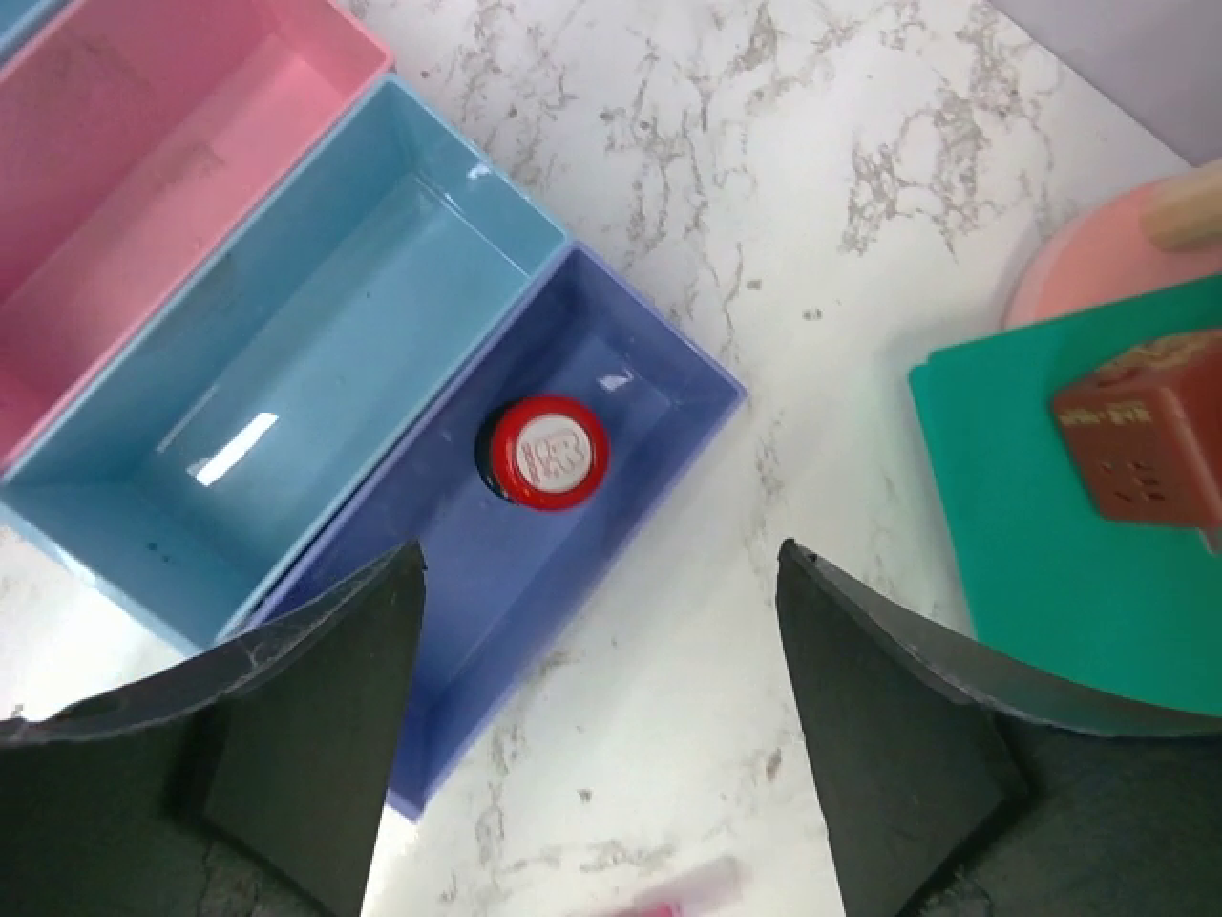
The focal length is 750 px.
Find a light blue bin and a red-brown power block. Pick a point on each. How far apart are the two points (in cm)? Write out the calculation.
Light blue bin: at (180, 486), depth ≈ 27.4 cm
Red-brown power block: at (1138, 421), depth ≈ 26.1 cm
Gap in the image plane ≈ 34.7 cm
Depth gap = 27.4 − 26.1 = 1.3 cm
Total distance = √(gap in the image plane² + depth gap²) = √(34.7² + 1.3²) = 34.7 cm
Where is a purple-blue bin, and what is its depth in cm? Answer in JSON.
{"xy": [510, 574], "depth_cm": 29.6}
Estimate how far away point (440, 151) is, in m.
0.247
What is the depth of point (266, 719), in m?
0.080
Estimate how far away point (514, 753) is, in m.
0.298
